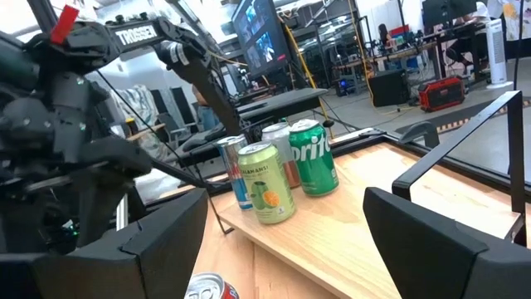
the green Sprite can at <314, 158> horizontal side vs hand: right
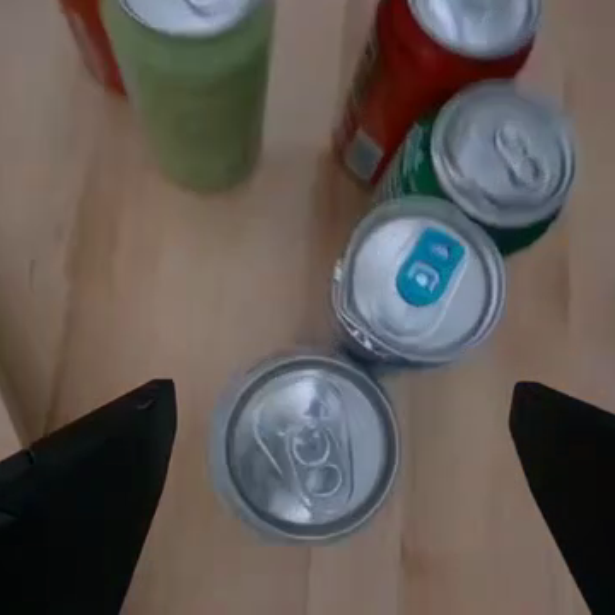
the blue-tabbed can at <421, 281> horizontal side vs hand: right
